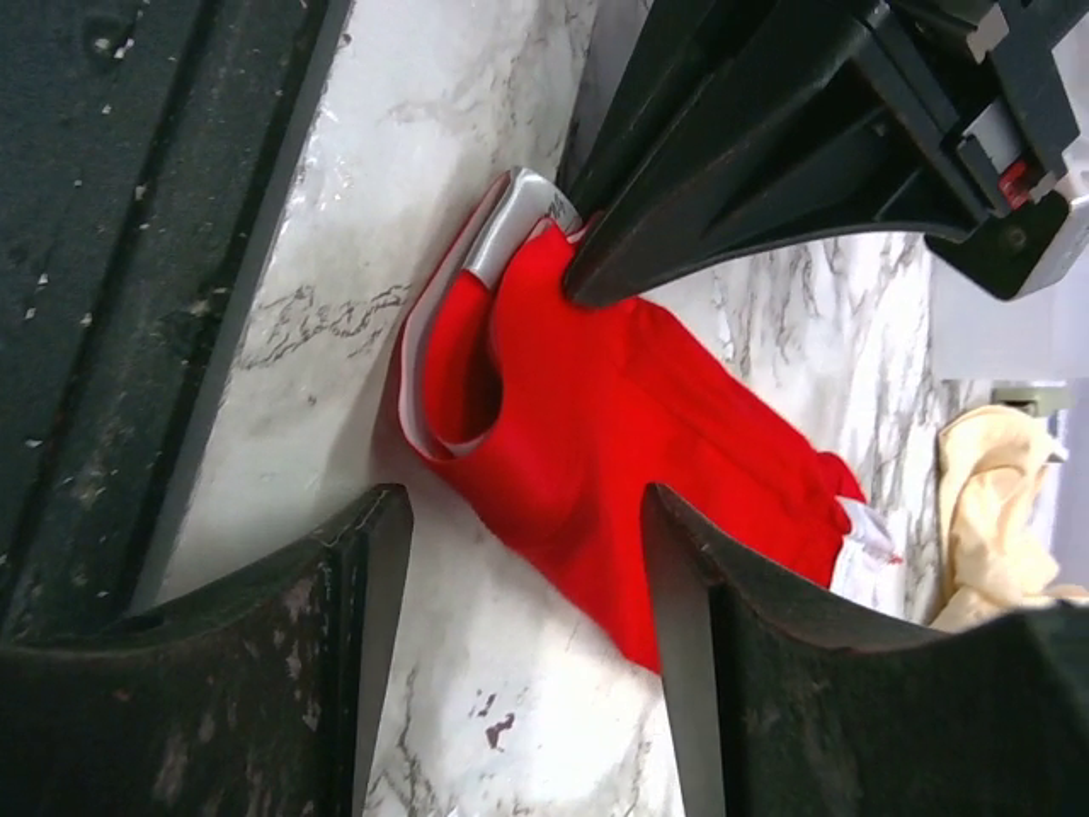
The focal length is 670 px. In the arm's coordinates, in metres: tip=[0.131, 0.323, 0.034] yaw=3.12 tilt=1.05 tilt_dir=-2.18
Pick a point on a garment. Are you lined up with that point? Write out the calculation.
Garment: pixel (562, 407)
Where the gripper would land if lowered straight down: (523, 500)
Gap right in the image ≈ 0.015 m
Gap up in the image ≈ 0.020 m
Image right, in the arm's axes = (cos(yaw), sin(yaw)) = (cos(3.12), sin(3.12)) = (-1.000, 0.022)
Image up, in the arm's axes = (-sin(yaw), cos(yaw)) = (-0.022, -1.000)
Move = gap right × image right + gap up × image up = 0.015 × (-1.000, 0.022) + 0.020 × (-0.022, -1.000) = (-0.015, -0.020) m
Goal = tip + move = (0.131, 0.323) + (-0.015, -0.020) = (0.116, 0.303) m
Length of the move = √((-0.015)² + (-0.020)²) = 0.025 m
Lined up (within 0.02 m)? 0.025 ≥ 0.02, so no
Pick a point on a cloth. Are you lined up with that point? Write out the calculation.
Cloth: pixel (996, 450)
Where the gripper would land if lowered straight down: (523, 500)
Gap right in the image ≈ 0.399 m
Gap up in the image ≈ -0.025 m (as if seen from straight overhead; perspective puts the point's pixel above the landing spot)
Image right, in the arm's axes = (cos(yaw), sin(yaw)) = (cos(3.12), sin(3.12)) = (-1.000, 0.022)
Image up, in the arm's axes = (-sin(yaw), cos(yaw)) = (-0.022, -1.000)
Move = gap right × image right + gap up × image up = 0.399 × (-1.000, 0.022) + (-0.025) × (-0.022, -1.000) = (-0.398, 0.034) m
Goal = tip + move = (0.131, 0.323) + (-0.398, 0.034) = (-0.267, 0.357) m
Length of the move = √((-0.398)² + 0.034²) = 0.399 m
Lined up (within 0.02 m)? 0.399 ≥ 0.02, so no
